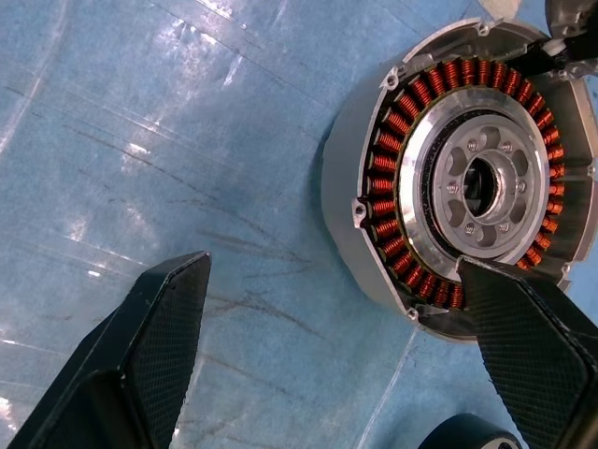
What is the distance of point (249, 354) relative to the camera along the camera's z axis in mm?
132

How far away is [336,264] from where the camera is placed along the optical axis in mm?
139

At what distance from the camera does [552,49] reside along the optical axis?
0.109 metres

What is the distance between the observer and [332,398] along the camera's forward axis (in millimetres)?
150

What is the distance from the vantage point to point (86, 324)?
0.365 feet

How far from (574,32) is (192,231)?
4.86 inches

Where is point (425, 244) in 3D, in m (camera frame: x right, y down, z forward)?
(0.040, 0.006, 0.114)

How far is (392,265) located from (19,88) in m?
0.116

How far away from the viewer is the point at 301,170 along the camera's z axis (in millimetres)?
129

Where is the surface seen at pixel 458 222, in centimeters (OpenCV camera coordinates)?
(5.2, -0.1, 11.6)

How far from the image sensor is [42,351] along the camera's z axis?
0.108 meters

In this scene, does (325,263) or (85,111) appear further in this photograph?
(325,263)

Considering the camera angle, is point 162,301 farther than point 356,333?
No

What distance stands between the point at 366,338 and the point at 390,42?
115mm

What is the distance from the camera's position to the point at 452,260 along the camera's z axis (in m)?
0.116

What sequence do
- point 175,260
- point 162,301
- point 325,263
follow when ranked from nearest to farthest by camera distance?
point 162,301 → point 175,260 → point 325,263
